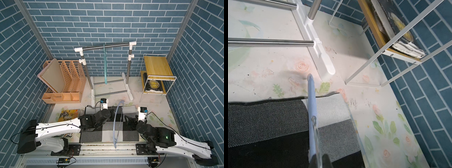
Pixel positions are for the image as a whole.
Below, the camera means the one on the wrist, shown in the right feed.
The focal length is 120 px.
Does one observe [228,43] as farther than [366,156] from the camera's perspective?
No

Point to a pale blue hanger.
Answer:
(312, 102)

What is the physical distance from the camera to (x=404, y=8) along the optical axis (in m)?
0.621

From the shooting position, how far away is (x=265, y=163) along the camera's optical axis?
186 millimetres

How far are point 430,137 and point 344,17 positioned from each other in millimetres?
643

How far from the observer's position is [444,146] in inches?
20.66

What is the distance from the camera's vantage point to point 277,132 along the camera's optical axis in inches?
8.57

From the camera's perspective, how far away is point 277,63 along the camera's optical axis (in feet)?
1.017

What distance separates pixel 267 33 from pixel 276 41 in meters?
0.062

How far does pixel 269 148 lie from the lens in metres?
0.199

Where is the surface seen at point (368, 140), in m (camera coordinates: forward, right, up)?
(0.385, 0.081, -0.163)

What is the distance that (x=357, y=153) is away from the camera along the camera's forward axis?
1.005ft

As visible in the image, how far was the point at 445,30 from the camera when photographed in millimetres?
520

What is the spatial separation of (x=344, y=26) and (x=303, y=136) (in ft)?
1.768

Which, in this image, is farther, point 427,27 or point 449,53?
point 427,27

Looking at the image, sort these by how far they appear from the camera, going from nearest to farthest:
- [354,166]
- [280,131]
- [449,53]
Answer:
[280,131] → [354,166] → [449,53]

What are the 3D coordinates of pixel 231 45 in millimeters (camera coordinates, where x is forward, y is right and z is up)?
(240, -245, 82)

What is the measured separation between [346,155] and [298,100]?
168mm
